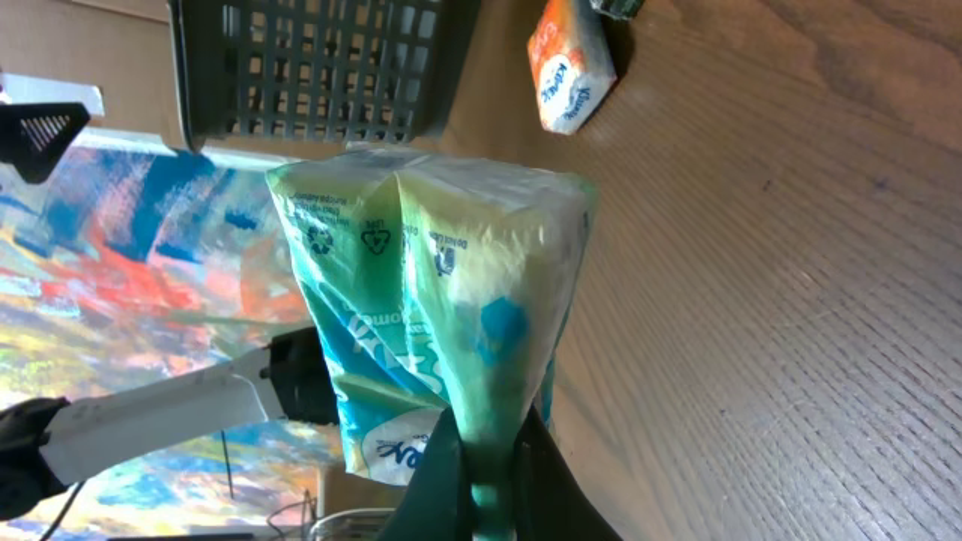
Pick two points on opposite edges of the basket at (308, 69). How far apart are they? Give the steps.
Physical size ≈ 28.1 cm
Opposite edges: (176, 75), (459, 75)
Size in the image = 459 - 176 = 283 px
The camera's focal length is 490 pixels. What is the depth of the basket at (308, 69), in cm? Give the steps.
Distance = focal length * physical size / size in the image = 490 * 28.1 / 283 = 48.7 cm
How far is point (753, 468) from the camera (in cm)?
17.8
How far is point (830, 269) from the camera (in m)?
0.158
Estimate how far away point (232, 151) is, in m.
0.886
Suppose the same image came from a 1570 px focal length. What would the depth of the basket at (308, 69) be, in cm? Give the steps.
Distance = focal length * physical size / size in the image = 1570 * 28.1 / 283 = 155.9 cm
